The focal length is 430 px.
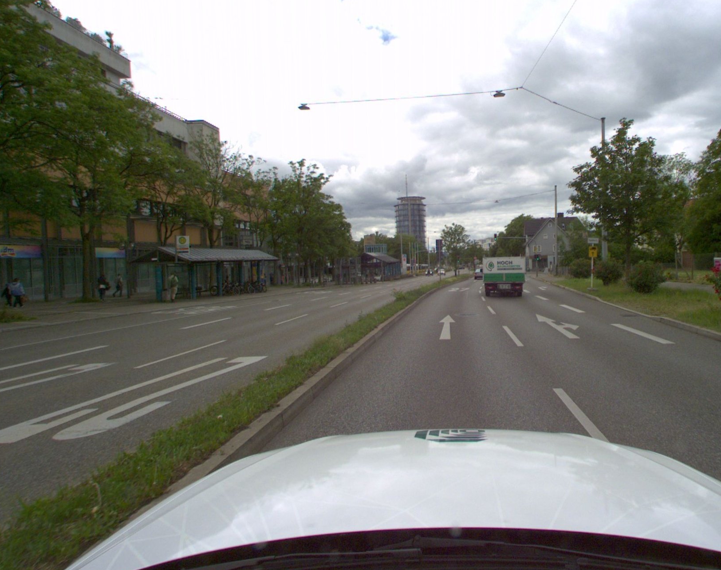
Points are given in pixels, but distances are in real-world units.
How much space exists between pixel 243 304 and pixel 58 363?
1754 cm

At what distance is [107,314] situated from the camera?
21785mm

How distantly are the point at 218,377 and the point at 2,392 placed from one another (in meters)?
3.11

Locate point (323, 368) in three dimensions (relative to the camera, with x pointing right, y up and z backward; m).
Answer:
(-0.45, -1.15, -6.32)

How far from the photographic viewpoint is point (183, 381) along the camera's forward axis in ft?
23.2

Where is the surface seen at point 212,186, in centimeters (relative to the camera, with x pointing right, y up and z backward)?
(-1284, 887, -4211)

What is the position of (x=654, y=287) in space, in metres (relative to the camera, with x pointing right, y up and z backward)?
(13.32, -0.16, -17.35)

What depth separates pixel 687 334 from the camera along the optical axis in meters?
8.14

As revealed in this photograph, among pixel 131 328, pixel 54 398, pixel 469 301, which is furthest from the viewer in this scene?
pixel 469 301

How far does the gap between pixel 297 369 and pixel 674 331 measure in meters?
8.41

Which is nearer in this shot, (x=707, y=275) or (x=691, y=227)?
(x=707, y=275)

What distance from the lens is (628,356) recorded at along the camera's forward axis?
6635mm

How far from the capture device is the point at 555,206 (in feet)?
167

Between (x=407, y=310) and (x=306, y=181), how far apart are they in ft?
124

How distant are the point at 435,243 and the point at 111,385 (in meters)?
33.3

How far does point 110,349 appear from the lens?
1148 cm

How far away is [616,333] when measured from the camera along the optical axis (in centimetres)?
892

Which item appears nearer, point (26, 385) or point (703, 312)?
point (26, 385)

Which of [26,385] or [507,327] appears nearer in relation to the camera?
[26,385]

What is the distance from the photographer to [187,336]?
13.0 m

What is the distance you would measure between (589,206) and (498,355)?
1612 centimetres

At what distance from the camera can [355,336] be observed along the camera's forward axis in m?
8.65

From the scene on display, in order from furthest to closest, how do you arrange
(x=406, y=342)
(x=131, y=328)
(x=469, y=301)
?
(x=469, y=301) → (x=131, y=328) → (x=406, y=342)
